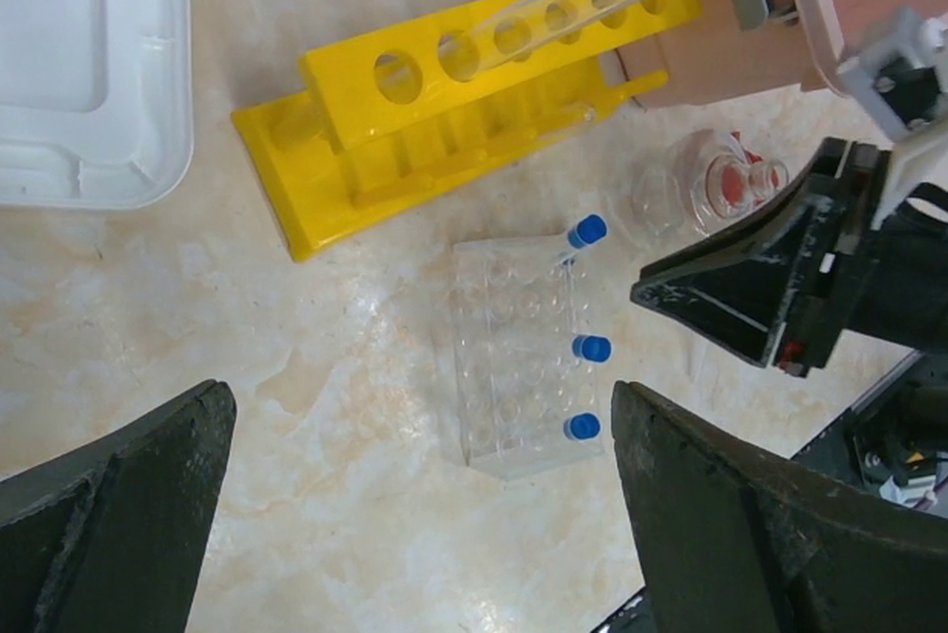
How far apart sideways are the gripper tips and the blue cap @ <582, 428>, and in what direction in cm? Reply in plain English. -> Looks like 8.0 cm right.
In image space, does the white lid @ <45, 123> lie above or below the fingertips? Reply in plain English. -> The white lid @ <45, 123> appears above the fingertips in the photo.
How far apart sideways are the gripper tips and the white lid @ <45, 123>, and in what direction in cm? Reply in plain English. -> Looks like 15.5 cm left.
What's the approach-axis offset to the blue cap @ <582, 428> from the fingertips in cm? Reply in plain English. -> Around 8.5 cm forward.
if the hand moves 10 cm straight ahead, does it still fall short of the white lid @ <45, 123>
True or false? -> True.
